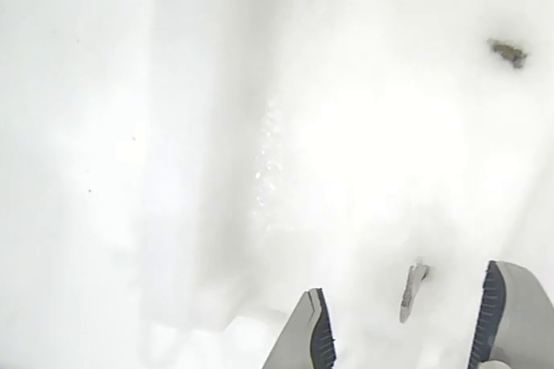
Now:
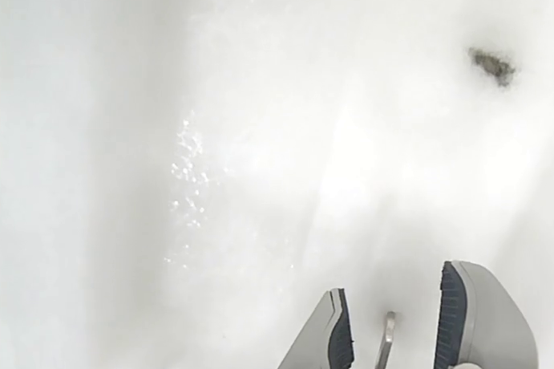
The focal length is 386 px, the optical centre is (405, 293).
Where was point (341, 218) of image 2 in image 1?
[385, 182]
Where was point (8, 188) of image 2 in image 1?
[138, 160]
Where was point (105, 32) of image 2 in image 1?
[214, 41]
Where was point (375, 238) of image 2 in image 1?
[413, 200]
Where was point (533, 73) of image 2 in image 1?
[542, 57]
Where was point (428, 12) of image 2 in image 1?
[453, 11]
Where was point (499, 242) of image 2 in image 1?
[520, 204]
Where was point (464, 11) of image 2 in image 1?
[482, 9]
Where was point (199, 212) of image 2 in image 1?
[276, 180]
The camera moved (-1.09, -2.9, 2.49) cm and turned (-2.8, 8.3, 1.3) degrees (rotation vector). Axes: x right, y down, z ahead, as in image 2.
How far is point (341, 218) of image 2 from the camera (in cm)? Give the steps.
In image 1: (385, 182)
Lens distortion: small
With the camera's turn undone = (385, 182) rotated by (2.8, -8.3, -1.3) degrees = (324, 160)
Disparity in y = 160 - 218 = -58 px
Pixels from centre = 160 - 293 = -133 px
Depth = (focal length × move down - pixels from centre × move ahead) / disparity = (386 × (-2.9) - (-133) × 2.49) / (-58) = (-1119.4 - (-331.17)) / (-58) = -788.23 / (-58) = 13.6 cm
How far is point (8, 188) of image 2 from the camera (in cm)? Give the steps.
In image 1: (138, 160)
Lens distortion: too large to triangulate
Estimated depth ≈ 12.3 cm
